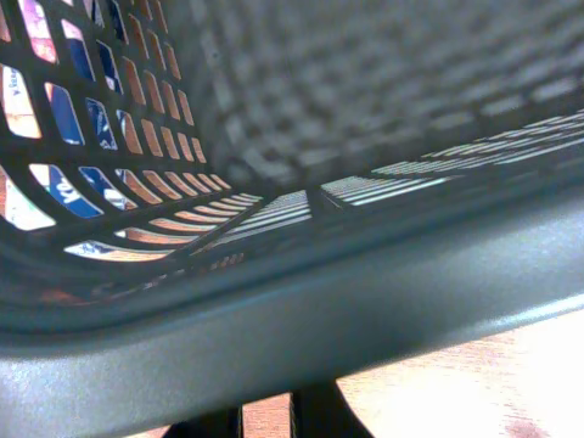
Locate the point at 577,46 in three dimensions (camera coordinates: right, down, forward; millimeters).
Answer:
(206, -124, 286)

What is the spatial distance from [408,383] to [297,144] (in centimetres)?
21.7

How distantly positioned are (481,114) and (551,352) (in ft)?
0.659

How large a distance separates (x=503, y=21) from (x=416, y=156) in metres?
0.115

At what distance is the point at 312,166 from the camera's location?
0.300 metres

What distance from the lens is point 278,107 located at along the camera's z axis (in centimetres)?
30.0

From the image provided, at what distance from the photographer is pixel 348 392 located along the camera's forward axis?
0.333m

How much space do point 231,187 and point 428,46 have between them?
17.9 cm

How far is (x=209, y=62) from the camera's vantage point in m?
0.301

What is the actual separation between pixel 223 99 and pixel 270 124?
41mm

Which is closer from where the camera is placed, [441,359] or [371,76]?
[371,76]

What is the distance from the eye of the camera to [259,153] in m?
0.302

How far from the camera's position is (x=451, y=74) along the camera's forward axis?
292mm

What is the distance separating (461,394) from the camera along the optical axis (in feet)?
1.073

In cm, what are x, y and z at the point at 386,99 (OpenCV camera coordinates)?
(7.0, -8.9, 29.5)

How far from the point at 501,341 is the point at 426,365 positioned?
64mm

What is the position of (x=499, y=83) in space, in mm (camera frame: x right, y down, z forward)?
(152, -99, 290)

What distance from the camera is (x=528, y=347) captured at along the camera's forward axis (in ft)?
1.059

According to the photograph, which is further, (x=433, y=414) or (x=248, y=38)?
(x=433, y=414)

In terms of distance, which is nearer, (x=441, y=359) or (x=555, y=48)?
(x=555, y=48)

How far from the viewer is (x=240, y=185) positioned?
0.299 metres
